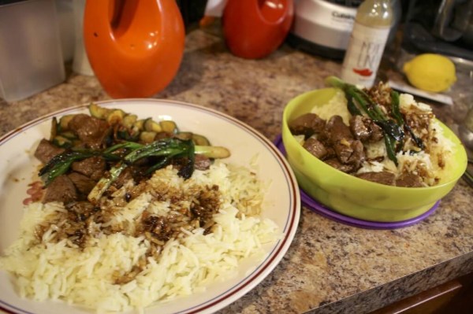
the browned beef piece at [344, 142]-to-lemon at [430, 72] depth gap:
195 mm
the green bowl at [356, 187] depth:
520 mm
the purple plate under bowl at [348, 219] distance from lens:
559 mm
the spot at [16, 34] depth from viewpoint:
640 mm
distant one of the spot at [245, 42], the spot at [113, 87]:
The spot at [245, 42]
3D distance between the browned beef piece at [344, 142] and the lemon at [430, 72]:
259 mm
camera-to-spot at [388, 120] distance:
583 mm
